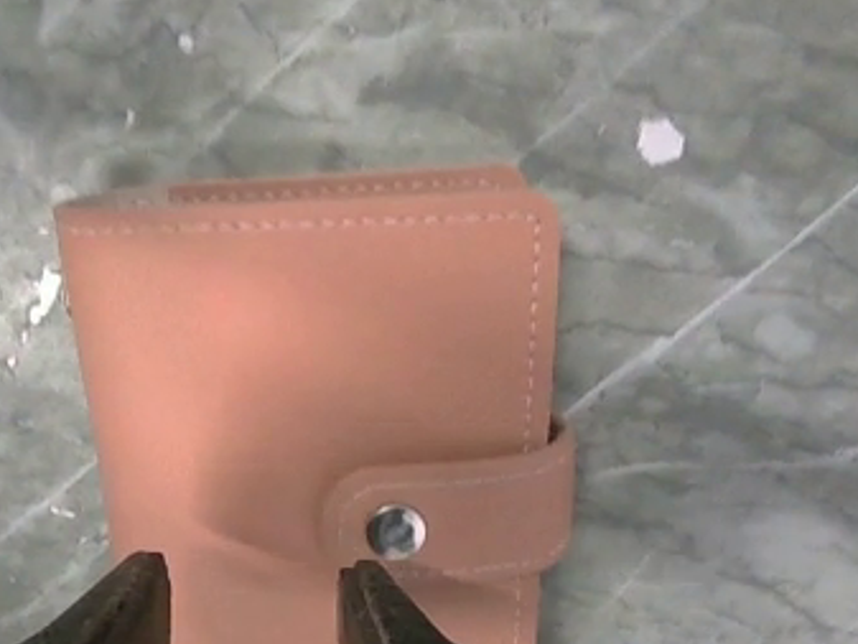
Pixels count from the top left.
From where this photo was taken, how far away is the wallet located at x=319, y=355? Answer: Approximately 155 mm.
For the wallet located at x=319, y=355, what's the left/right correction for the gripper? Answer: It comes to 7 mm right.
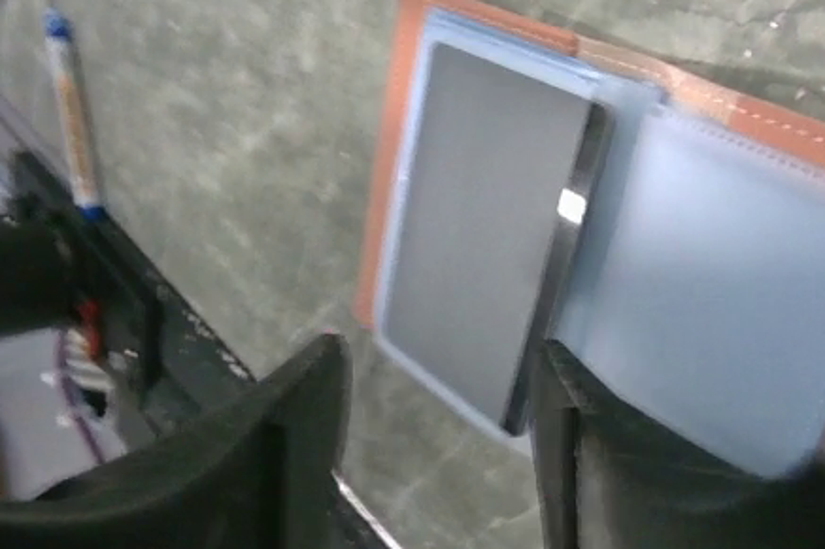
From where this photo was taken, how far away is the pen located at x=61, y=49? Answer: Approximately 379 mm.
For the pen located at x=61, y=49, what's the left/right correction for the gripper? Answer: It comes to 207 mm left.
